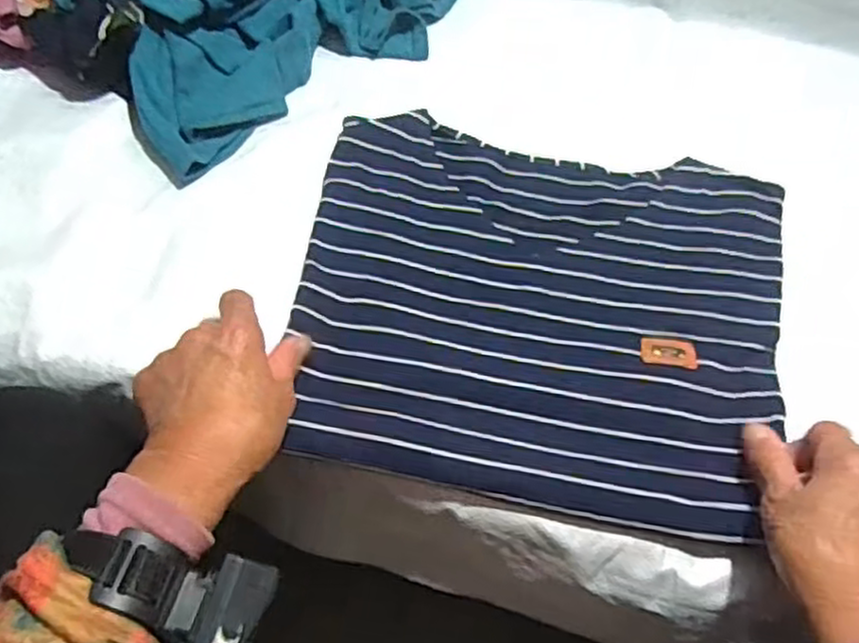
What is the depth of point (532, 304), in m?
0.500
